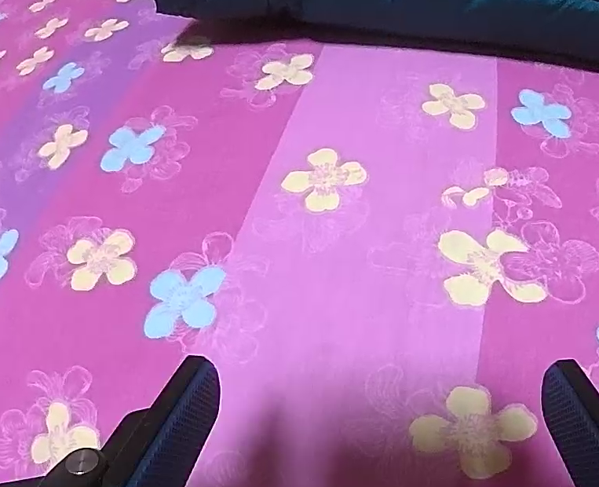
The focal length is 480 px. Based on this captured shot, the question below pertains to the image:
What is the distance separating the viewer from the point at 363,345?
0.611 feet

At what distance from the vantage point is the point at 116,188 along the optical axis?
0.257 meters

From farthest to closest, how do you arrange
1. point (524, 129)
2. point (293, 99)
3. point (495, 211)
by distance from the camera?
point (293, 99) → point (524, 129) → point (495, 211)

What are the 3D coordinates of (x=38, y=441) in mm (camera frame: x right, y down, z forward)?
(-118, 85, 179)

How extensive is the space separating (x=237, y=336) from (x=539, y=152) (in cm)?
17.9

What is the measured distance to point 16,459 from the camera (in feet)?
0.572

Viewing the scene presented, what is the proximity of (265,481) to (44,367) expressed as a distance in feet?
0.384

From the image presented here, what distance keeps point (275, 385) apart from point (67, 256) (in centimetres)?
13.3

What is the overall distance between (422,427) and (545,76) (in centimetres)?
23.4

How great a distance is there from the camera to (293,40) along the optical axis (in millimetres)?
317

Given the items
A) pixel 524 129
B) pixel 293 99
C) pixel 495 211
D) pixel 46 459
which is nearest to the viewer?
pixel 46 459

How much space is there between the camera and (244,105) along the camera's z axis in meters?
0.282

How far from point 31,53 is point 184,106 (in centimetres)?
23.0

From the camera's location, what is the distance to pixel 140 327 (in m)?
0.205

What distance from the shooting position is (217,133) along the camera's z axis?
0.888 ft

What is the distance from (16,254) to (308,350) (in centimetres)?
17.6

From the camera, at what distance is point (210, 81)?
0.302m

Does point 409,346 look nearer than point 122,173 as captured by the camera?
Yes

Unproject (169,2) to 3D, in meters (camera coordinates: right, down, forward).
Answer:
(-0.094, -0.160, 0.292)

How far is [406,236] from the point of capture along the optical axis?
213 millimetres

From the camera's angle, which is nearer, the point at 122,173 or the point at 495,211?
the point at 495,211

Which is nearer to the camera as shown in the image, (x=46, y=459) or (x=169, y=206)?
(x=46, y=459)

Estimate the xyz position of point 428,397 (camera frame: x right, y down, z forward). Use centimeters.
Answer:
(4.7, 5.8, 17.0)
